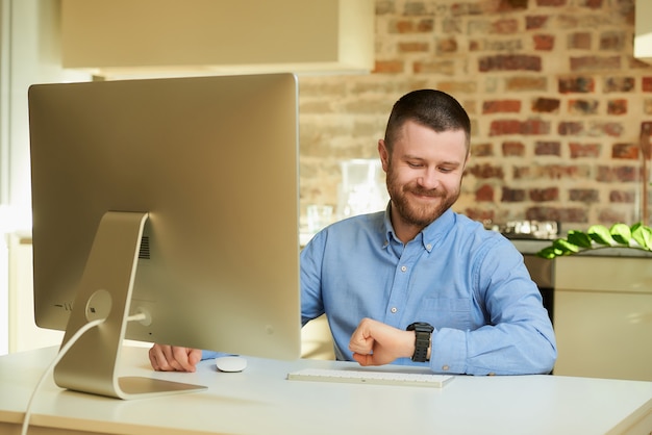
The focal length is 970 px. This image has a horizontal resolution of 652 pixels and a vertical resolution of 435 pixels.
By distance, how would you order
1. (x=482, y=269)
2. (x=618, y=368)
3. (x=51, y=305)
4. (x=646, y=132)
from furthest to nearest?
(x=646, y=132) → (x=618, y=368) → (x=482, y=269) → (x=51, y=305)

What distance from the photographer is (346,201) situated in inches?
164

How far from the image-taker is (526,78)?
417 centimetres

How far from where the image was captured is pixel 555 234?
408 centimetres

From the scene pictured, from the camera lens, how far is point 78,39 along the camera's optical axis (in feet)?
13.3

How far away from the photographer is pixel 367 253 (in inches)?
86.7

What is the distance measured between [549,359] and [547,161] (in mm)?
2407

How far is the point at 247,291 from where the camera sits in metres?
1.53

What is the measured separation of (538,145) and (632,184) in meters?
0.42

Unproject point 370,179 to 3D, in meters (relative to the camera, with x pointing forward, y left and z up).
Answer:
(4.30, -0.20, 0.17)

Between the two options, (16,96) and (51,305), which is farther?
(16,96)

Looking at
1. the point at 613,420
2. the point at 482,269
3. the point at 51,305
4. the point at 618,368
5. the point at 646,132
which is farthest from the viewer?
the point at 646,132

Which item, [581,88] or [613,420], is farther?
[581,88]

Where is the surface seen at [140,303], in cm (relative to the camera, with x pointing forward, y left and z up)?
(166, 32, -15)

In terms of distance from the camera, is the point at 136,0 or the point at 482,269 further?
the point at 136,0

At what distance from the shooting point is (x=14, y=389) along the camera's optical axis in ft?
5.54

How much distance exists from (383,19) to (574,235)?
150cm

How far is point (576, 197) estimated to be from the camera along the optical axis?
13.6 ft

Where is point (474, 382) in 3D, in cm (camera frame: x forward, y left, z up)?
(174, -27, -30)

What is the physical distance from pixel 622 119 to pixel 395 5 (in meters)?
1.10

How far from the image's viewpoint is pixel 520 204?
4.20 m

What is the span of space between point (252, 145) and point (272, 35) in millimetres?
2355

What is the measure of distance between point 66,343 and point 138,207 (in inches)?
10.3
